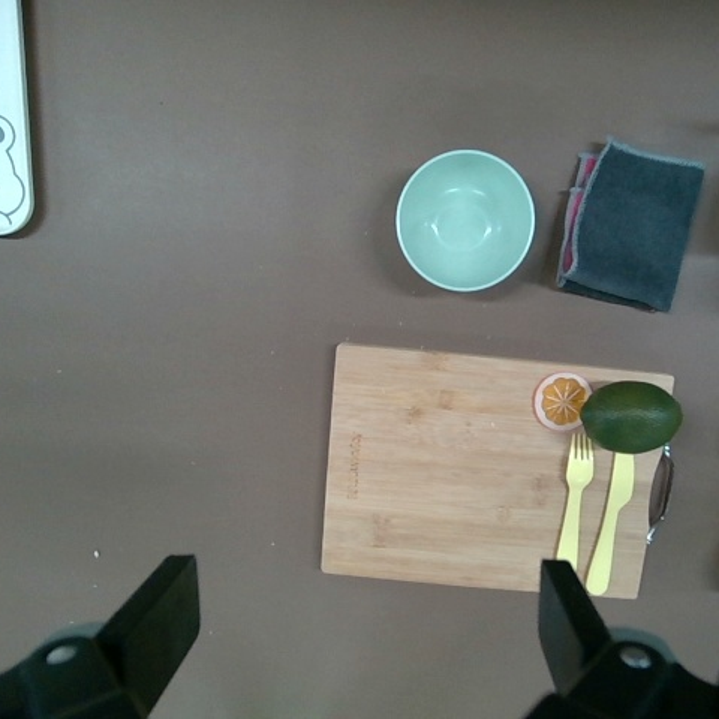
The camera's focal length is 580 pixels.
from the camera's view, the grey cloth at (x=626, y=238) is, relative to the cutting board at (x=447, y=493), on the right.
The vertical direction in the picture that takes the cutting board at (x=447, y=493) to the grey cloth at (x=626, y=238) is up.
